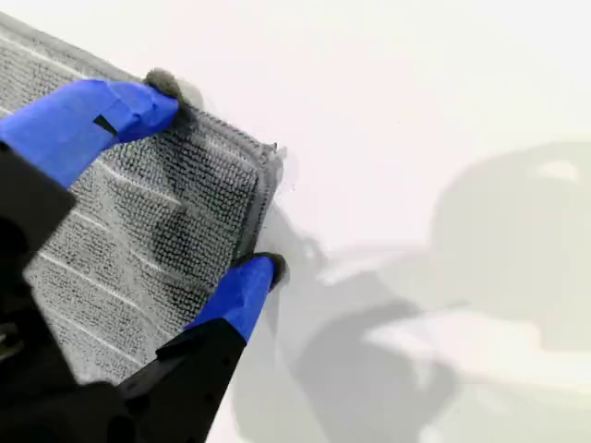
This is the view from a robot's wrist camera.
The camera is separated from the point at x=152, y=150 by 0.162 m.
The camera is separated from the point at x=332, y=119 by 0.137 m.
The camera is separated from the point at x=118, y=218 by 0.177 m.
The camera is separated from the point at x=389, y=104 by 0.130 m.
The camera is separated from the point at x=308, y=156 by 0.143 m.
